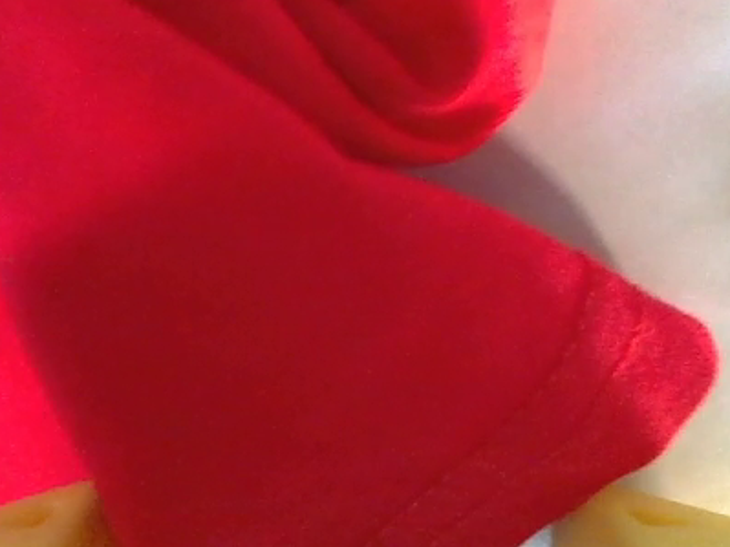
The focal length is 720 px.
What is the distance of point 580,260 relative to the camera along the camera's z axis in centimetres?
8.2

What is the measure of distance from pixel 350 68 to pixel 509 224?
0.091 feet

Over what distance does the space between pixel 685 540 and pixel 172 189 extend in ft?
0.228

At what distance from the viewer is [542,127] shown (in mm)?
89

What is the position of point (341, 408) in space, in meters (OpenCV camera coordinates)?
(-0.003, 0.016, 0.087)

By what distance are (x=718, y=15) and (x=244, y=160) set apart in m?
0.057

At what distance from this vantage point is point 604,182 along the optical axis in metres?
0.087

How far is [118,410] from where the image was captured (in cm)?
9.2

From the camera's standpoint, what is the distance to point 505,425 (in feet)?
0.270

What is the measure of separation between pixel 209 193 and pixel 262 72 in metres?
0.017

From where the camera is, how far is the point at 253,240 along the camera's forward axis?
8.7 cm

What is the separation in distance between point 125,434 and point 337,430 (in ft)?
0.092

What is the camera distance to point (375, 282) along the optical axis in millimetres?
85

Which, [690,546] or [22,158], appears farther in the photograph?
[22,158]

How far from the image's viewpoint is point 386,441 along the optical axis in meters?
0.086

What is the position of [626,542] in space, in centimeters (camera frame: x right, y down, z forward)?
(2.7, 2.8, 7.6)

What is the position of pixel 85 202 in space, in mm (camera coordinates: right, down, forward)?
(-36, -9, 92)

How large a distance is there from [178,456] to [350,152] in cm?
4.4

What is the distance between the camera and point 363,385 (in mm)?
86
